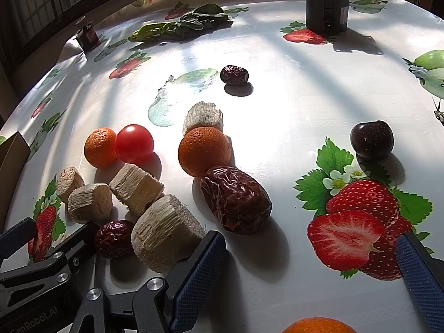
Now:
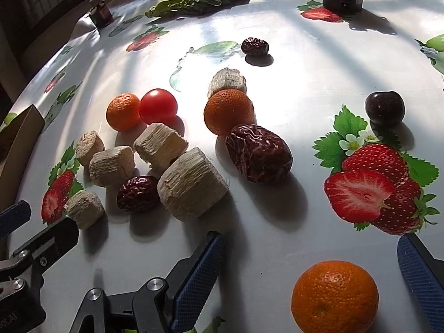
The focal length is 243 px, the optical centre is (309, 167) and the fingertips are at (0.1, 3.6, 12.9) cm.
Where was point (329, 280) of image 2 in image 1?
out of view
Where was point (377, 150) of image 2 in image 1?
[365, 187]
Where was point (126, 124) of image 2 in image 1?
[104, 161]
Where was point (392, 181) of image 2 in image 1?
[381, 221]
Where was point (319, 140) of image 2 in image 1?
[302, 179]
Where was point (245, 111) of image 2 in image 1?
[220, 152]
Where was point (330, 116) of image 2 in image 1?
[313, 151]
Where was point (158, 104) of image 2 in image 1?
[134, 141]
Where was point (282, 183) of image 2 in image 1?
[261, 230]
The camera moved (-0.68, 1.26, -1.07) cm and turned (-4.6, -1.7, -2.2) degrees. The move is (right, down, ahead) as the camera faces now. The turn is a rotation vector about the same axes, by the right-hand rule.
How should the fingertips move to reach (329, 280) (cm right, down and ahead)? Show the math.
In image 1: out of view, so can't triangulate
Depth by eye ≈ 8.3 cm
Right of the camera ≈ 0.7 cm
Down from the camera ≈ 4.2 cm
From the fingertips = (right, down, depth) - fingertips = (0.7, 4.2, 8.3) - (0.1, 3.6, 12.9) = (0.6, 0.6, -4.6) cm
Between the fingers? maybe
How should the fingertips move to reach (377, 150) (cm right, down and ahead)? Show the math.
In image 1: (365, 187)
Lens distortion: small
Corrected for the turn = (365, 187) rotated by (4.6, 1.7, 2.2) degrees = (372, 170)
Shift in y = 170 - 150 = 20 px
Pixels from centre = 170 - 167 = 3 px
Depth = (focal length * move down - pixels from centre * move ahead) / shift = (243 * 1.26 - 3 * (-1.07)) / 20 = (306.18 - (-3.21)) / 20 = 309.39 / 20 = 15.5 cm
Right of the camera ≈ 4.5 cm
Down from the camera ≈ -1.1 cm
From the fingertips = (right, down, depth) - fingertips = (4.5, -1.1, 15.5) - (0.1, 3.6, 12.9) = (4.4, -4.7, 2.6) cm
Between the fingers? no
